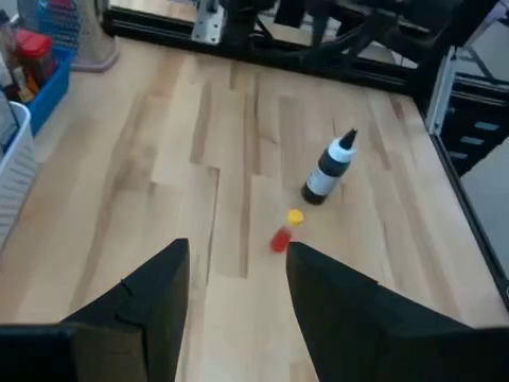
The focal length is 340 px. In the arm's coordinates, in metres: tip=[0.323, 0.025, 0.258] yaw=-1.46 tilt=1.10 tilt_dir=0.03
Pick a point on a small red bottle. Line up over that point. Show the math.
Small red bottle: pixel (287, 228)
Going straight down, the gripper lands: below the picture
Offset right in the picture ~ 0.106 m
Offset up in the picture ~ 0.164 m
Picture right, in the arm's axes = (cos(yaw), sin(yaw)) = (cos(-1.46), sin(-1.46)) = (0.111, -0.994)
Picture up, in the arm's axes = (-sin(yaw), cos(yaw)) = (0.994, 0.111)
Move = offset right * picture right + offset up * picture up = 0.106 * (0.111, -0.994) + 0.164 * (0.994, 0.111) = (0.175, -0.087) m
New position = tip + move = (0.323, 0.025) + (0.175, -0.087) = (0.498, -0.062) m
Length of the move = sqrt(0.175**2 + (-0.087)**2) = 0.195 m
Lined up before moving (within 0.02 m)? 0.195 >= 0.02, so no
